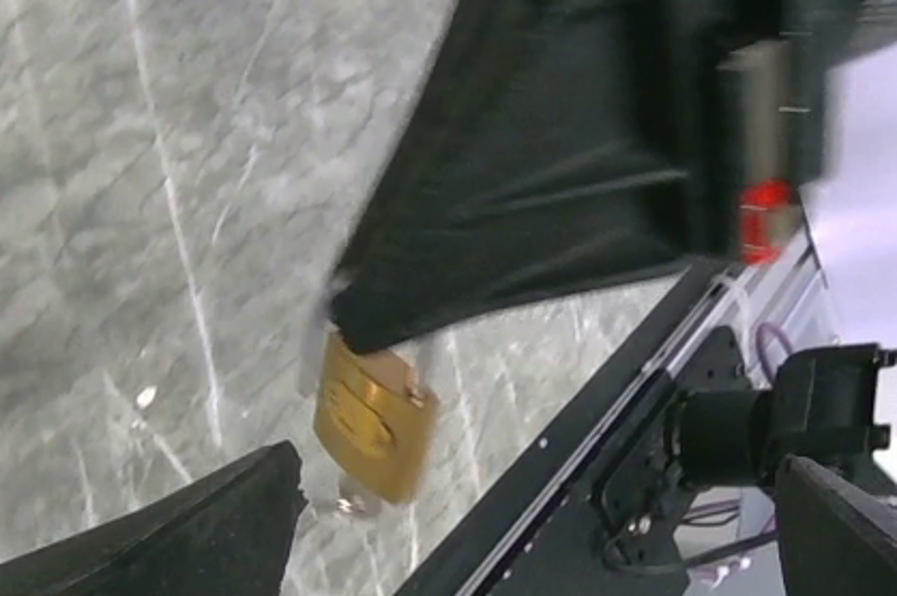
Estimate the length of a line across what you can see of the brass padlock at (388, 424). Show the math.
Real size ~ 2.7 cm
Opposite edges: (318, 405), (432, 436)
Apparent size = sqrt((432 - 318)**2 + (436 - 405)**2) = 118 px
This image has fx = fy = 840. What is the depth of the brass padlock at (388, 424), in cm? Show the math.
Depth = focal length * real size / apparent size = 840 * 2.7 / 118 = 19.2 cm
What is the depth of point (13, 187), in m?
0.27
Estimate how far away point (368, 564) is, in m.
0.37
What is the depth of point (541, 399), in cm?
46.4
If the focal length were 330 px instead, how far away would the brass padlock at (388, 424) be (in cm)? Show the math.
Depth = focal length * real size / apparent size = 330 * 2.7 / 118 = 7.6 cm
